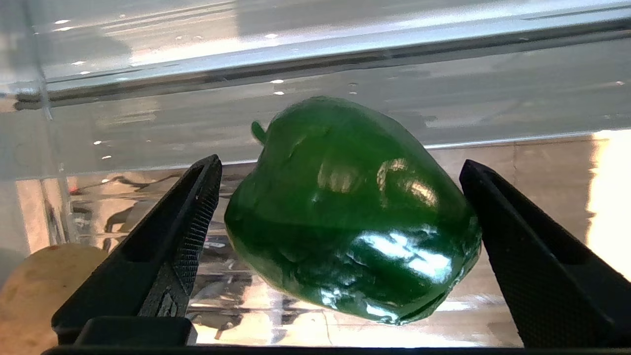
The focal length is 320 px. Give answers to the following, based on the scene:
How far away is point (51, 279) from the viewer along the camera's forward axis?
0.16 metres

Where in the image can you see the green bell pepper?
(352, 212)

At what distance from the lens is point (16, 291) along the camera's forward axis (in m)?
0.16

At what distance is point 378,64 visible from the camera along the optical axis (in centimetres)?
21.9
